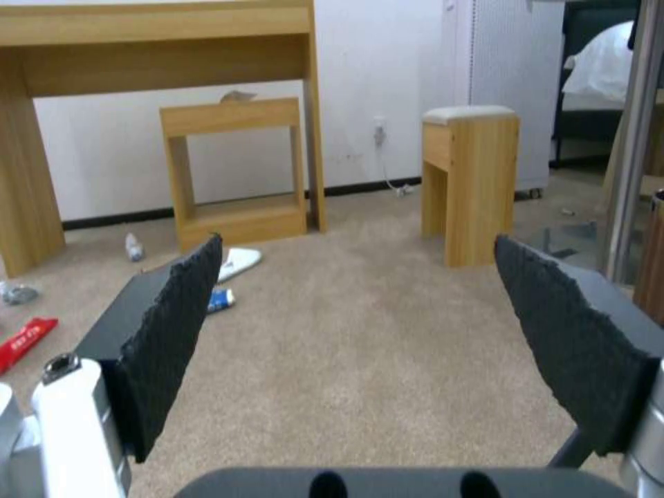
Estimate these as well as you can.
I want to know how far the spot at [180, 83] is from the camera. 1.66 m
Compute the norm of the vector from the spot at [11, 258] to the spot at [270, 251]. 1.06 m
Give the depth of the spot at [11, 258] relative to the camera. 1.35 m
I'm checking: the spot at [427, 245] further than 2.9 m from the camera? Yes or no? No
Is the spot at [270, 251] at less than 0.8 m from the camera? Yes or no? No
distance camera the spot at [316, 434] 0.62 m
